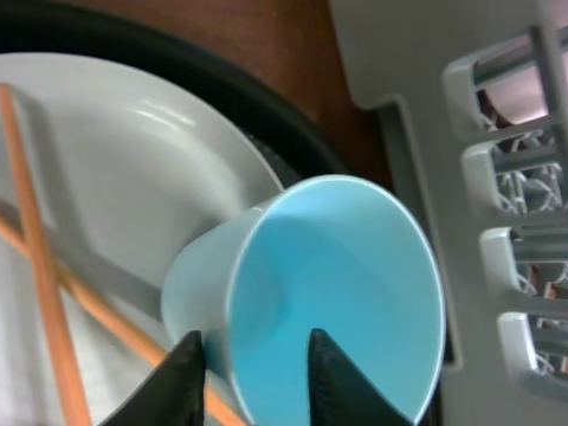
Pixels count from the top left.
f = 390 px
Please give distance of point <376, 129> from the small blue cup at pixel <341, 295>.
Roughly 13.3 centimetres
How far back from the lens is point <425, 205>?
Roughly 21.1 centimetres
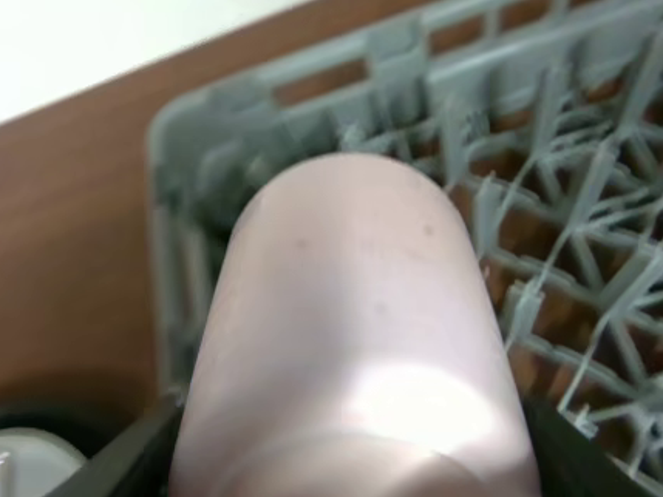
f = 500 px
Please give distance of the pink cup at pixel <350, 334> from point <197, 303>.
Roughly 20.3 centimetres
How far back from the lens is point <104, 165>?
Roughly 43.7 centimetres
